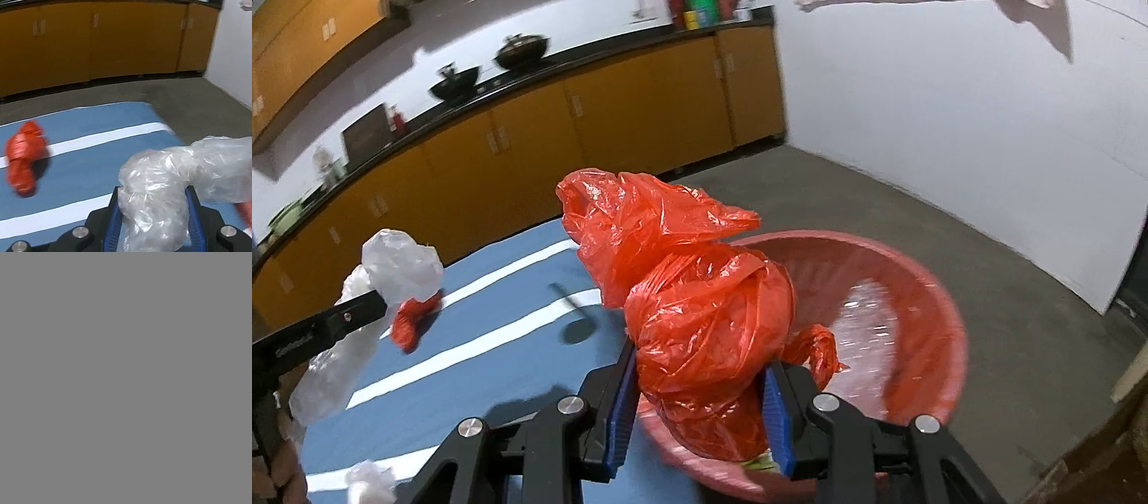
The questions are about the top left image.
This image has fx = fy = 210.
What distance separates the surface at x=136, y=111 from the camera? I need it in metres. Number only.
0.460
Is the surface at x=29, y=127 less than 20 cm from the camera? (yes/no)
No.
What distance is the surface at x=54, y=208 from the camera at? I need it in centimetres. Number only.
25.2
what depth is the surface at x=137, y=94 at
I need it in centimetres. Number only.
162.9
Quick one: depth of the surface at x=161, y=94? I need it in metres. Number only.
1.642
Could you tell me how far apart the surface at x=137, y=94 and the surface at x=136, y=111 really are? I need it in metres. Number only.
1.191
